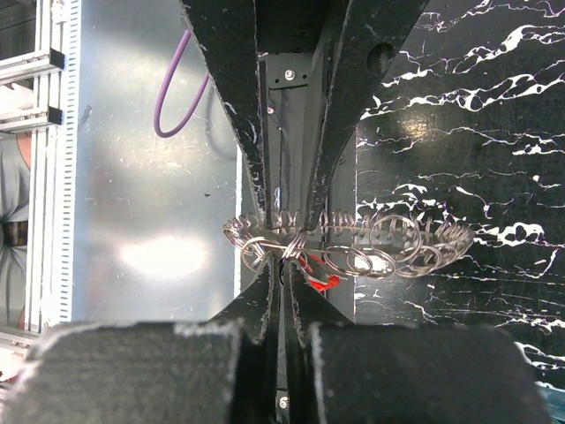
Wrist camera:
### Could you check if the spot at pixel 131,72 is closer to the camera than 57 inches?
Yes.

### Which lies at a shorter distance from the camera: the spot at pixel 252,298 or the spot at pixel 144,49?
spot at pixel 252,298

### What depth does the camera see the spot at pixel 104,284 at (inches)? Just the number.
23.4

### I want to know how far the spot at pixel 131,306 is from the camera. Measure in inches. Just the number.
22.5

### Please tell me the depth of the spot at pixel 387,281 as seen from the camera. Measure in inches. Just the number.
16.8

